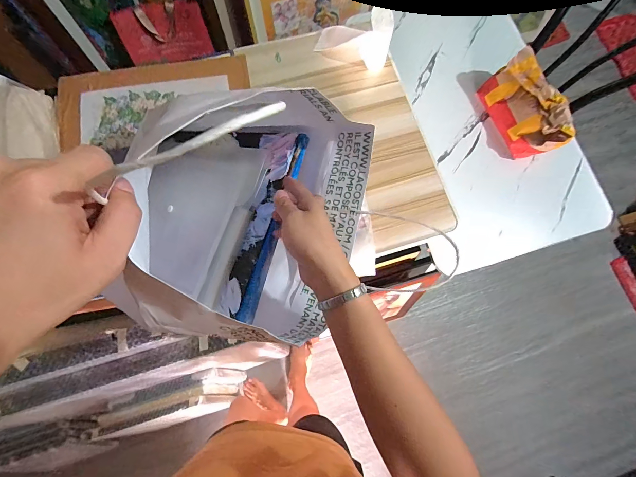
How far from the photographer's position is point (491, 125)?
80.3cm

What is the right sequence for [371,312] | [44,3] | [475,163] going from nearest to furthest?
[371,312] → [475,163] → [44,3]

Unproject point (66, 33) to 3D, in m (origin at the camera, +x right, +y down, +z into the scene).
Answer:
(-1.071, -0.873, 1.272)

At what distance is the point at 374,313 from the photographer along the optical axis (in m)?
0.29

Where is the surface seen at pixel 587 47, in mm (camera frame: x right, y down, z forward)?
(1268, -898, 1410)

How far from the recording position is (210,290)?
1.297 feet

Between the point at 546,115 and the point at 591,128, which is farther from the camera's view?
the point at 591,128

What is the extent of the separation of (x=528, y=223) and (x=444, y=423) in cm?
69.0

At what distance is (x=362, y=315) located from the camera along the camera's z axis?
287mm

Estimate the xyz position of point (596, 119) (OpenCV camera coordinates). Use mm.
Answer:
(1352, -579, 1460)

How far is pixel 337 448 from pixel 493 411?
1.22 metres

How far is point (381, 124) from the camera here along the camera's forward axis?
0.71 metres

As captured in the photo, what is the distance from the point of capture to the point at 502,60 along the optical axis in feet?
2.83

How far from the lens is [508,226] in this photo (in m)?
0.77

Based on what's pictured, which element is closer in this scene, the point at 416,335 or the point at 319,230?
the point at 319,230

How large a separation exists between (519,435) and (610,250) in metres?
1.06

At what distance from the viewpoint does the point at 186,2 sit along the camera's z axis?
122.7 centimetres

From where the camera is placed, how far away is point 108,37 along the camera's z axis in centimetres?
129.7

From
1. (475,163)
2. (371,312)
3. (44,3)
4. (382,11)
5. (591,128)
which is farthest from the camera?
(591,128)

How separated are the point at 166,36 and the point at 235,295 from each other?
1.41 m

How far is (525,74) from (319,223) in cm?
75.1

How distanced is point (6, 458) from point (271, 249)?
1.27 m
